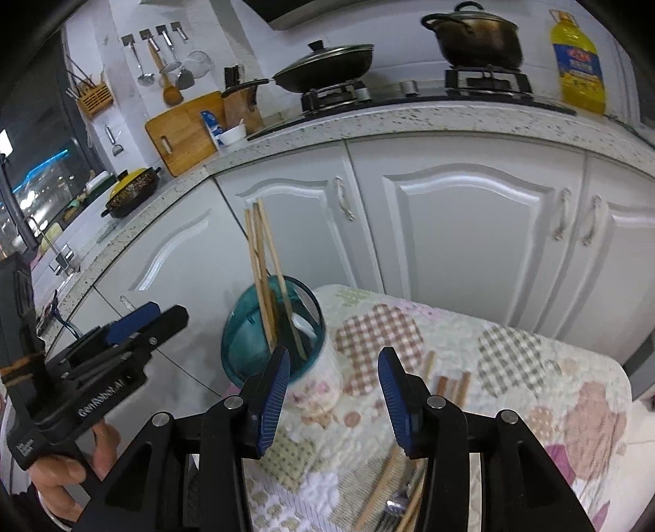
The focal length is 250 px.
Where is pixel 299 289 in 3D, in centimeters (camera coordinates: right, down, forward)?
(-3.1, -0.1, 25.9)

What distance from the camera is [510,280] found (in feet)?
1.489

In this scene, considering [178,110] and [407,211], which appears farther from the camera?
[178,110]

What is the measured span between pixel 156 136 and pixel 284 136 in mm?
657

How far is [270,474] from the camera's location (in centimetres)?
24.6

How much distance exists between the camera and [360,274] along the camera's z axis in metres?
0.694

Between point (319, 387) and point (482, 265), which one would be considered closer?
point (319, 387)

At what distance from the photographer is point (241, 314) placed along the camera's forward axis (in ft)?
0.925

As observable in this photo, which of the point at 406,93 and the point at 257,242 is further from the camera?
the point at 406,93

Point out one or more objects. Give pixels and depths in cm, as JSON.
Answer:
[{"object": "quilted table", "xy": [512, 356], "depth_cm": 25.4}, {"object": "teal utensil holder", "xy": [242, 340], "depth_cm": 28.0}]

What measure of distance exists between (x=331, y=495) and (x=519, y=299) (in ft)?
1.819

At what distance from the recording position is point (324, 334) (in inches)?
9.23

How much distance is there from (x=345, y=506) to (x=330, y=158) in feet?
1.840

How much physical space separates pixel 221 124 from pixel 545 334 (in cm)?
136.4

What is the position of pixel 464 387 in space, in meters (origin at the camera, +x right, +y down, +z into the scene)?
(0.160, 0.116, 0.255)

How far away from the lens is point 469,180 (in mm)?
357

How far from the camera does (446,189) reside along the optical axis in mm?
394

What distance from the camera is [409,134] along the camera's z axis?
34.6 cm
